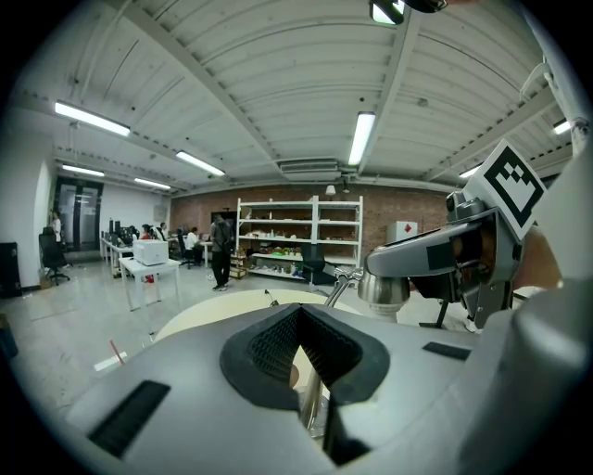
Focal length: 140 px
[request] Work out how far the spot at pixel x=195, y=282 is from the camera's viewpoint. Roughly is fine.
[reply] Approximately 8ft
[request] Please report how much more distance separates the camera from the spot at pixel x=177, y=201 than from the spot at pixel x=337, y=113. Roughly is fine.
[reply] Approximately 10ft
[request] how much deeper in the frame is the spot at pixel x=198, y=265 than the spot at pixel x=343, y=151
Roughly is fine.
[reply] Approximately 4ft
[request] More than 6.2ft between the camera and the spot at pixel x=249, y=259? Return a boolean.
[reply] True
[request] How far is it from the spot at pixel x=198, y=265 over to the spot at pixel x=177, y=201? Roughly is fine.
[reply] Approximately 11ft
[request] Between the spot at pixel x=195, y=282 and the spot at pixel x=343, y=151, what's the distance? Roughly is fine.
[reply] Approximately 13ft
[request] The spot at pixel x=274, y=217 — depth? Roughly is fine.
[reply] Approximately 12ft
